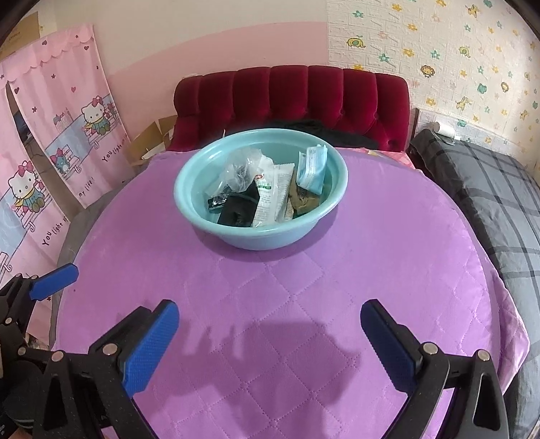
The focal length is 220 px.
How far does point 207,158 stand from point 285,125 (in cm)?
57.4

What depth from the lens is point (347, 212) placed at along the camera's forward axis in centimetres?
37.5

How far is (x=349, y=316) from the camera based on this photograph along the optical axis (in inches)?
10.01

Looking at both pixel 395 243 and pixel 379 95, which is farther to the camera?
pixel 379 95

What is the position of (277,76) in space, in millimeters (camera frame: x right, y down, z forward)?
(33, -711, 927)

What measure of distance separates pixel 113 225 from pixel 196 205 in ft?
0.807

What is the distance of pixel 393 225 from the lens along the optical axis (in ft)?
1.117

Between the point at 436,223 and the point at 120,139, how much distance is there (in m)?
1.730

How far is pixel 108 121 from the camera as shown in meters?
1.067

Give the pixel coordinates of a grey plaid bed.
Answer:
(502, 204)

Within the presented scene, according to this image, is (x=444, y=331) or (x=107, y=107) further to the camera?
(x=107, y=107)

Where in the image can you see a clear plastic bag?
[241, 168]

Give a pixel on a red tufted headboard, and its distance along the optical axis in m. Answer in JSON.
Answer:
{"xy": [293, 99], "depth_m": 0.958}

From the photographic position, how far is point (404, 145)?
0.980 metres

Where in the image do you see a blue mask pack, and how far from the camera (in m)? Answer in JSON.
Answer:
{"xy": [313, 166], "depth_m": 0.334}

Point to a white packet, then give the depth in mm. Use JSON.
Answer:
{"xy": [272, 197], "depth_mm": 343}

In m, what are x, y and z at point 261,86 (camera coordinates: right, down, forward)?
(-0.042, -0.656, 0.950)

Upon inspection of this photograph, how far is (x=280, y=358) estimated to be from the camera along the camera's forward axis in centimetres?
23.1

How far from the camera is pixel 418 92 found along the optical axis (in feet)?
2.944

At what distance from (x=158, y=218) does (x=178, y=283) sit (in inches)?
6.41

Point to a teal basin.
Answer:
(189,204)

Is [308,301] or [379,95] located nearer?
[308,301]

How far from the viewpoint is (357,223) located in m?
0.355
